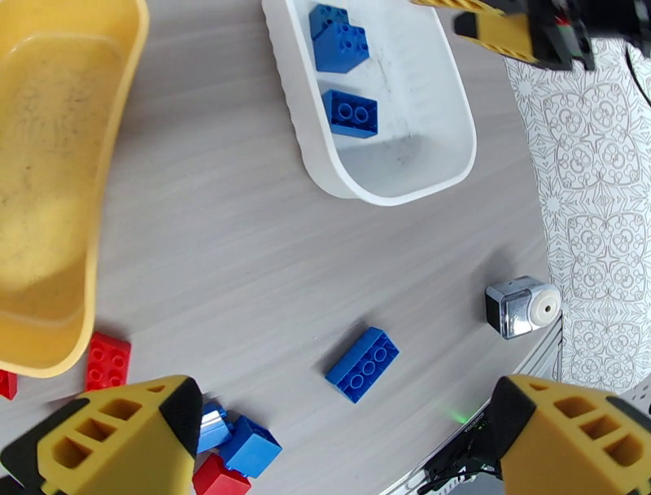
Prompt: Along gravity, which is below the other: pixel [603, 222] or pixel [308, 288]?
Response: It's pixel [308, 288].

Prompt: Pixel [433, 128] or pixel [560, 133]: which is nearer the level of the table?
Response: Pixel [433, 128] is lower.

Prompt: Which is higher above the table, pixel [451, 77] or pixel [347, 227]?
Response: Pixel [451, 77] is higher.

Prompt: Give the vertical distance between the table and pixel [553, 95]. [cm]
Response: Its height is 5.5 centimeters.

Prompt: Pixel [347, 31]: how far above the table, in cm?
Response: It's 4.6 centimeters up.

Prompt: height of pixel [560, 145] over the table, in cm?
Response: Its height is 4.3 centimeters.

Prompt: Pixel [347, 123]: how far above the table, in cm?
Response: It's 1.7 centimeters up.

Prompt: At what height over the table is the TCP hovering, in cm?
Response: I'd estimate 17.3 centimeters.

